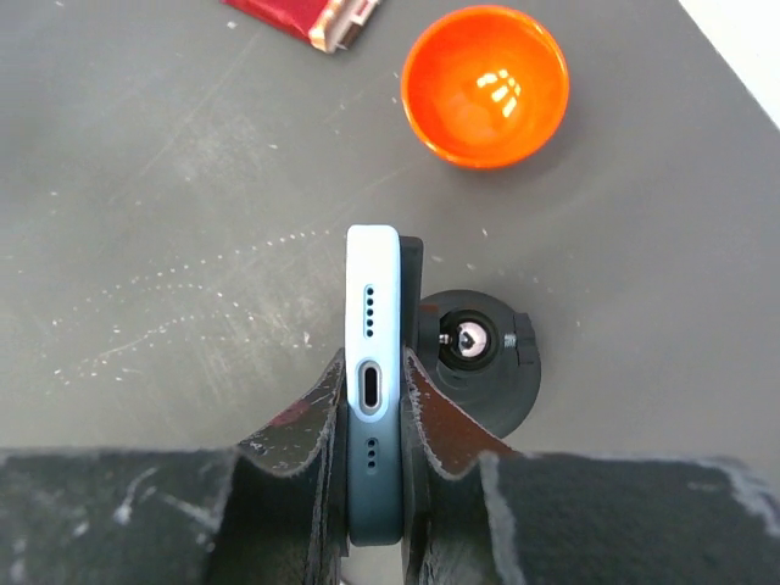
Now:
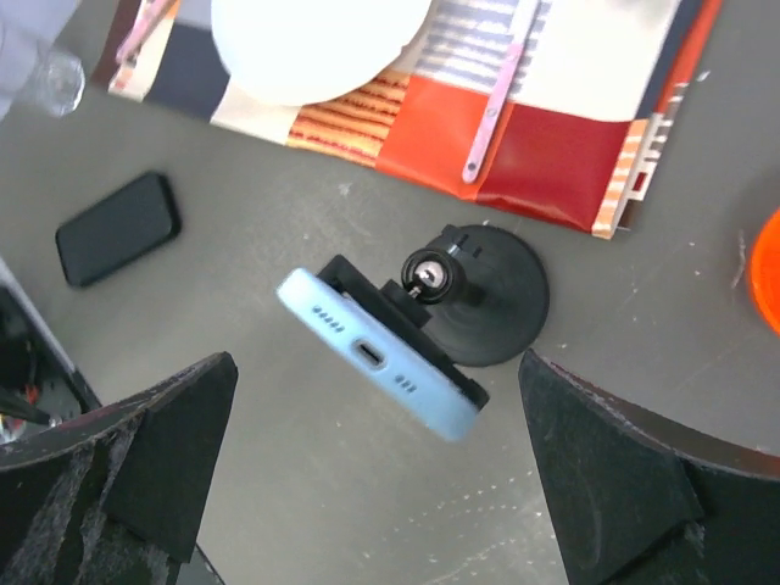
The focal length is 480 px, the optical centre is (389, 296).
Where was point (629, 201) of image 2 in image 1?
[351, 23]
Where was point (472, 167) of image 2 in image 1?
out of view
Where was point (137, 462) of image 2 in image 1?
on the gripper
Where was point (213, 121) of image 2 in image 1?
out of view
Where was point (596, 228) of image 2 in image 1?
[314, 35]
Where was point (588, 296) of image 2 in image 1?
[303, 105]
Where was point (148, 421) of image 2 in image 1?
on the gripper
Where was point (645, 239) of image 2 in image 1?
[360, 64]
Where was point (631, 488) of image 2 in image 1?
on the gripper
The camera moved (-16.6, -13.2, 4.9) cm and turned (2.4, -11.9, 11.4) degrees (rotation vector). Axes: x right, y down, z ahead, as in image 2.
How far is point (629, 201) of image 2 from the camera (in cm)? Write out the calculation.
Same point in image 1: (351, 23)
Lens distortion: small
With the camera's turn undone = (351, 23) rotated by (-2.4, 11.9, -11.4) degrees = (400, 53)
Parallax in x = 400 − 629 = -229 px
Pixels from centre = 400 − 389 = 11 px
Depth = (focal length × move right − pixels from centre × move ahead) / parallax = (480 × (-16.6) − 11 × 4.9) / (-229) = (-7968 − 53.9) / (-229) = -8021.9 / (-229) = 35.0 cm
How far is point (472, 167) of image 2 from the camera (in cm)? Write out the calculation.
Same point in image 1: out of view, so can't triangulate
Depth by eye ≈ 38.1 cm
